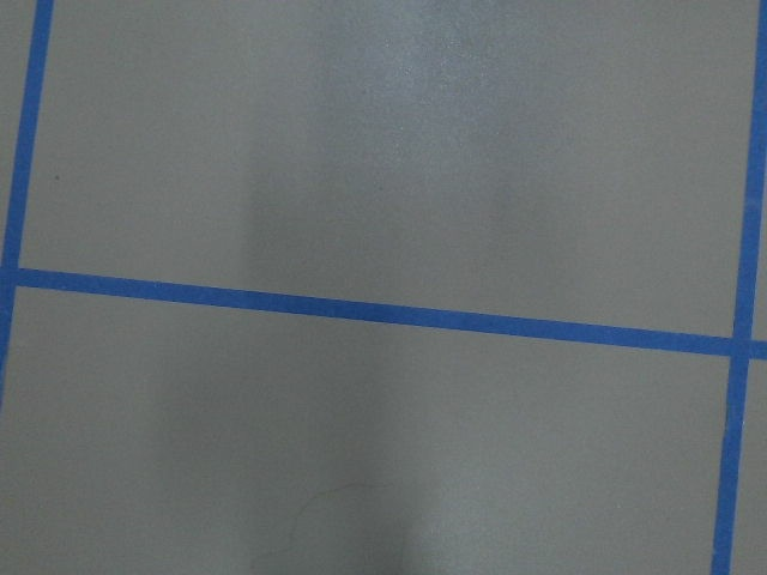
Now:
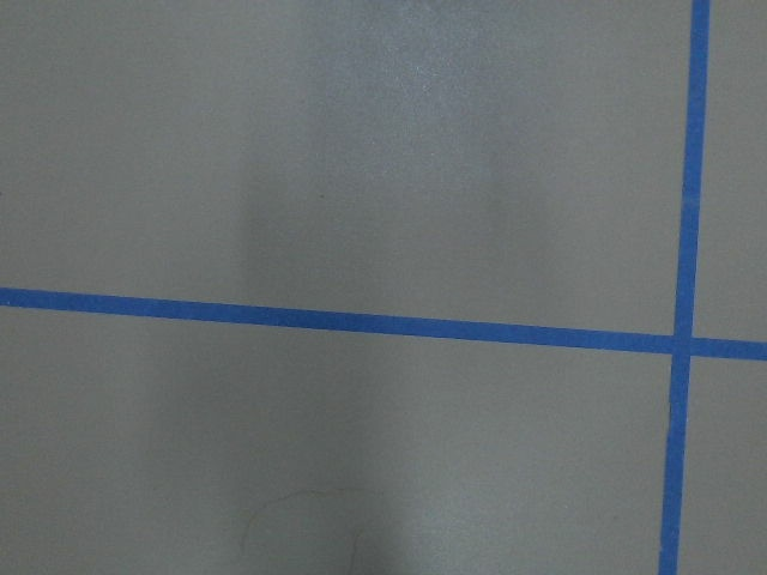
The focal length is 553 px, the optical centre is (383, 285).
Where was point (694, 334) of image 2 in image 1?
[753, 337]
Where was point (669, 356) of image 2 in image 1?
[726, 358]
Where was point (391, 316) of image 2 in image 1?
[447, 311]
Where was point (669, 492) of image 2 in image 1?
[723, 495]
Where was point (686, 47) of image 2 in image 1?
[751, 47]
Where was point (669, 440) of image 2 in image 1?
[724, 442]
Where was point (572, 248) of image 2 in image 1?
[631, 247]
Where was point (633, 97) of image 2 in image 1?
[696, 97]
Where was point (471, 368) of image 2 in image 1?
[526, 365]
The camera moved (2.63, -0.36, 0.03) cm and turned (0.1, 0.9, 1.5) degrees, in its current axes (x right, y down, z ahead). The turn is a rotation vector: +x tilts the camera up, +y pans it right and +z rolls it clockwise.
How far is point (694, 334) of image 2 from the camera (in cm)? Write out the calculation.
In image 1: (753, 337)
Lens distortion: small
Corrected for the turn = (753, 337) rotated by (-0.1, -0.9, -1.5) degrees = (742, 328)
Parallax in x = 742 - 694 = 48 px
Pixels from centre = 742 - 383 = 359 px
Depth = (focal length × move right - pixels from centre × move ahead) / parallax = (553 × 2.63 - 359 × 0.03) / 48 = (1454.39 - 10.77) / 48 = 1443.62 / 48 = 30.1 cm
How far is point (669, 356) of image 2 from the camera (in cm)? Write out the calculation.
In image 1: (726, 358)
Lens distortion: small
Corrected for the turn = (726, 358) rotated by (-0.1, -0.9, -1.5) degrees = (716, 349)
Parallax in x = 716 - 669 = 47 px
Pixels from centre = 716 - 383 = 333 px
Depth = (focal length × move right - pixels from centre × move ahead) / parallax = (553 × 2.63 - 333 × 0.03) / 47 = (1454.39 - 9.99) / 47 = 1444.4 / 47 = 30.7 cm
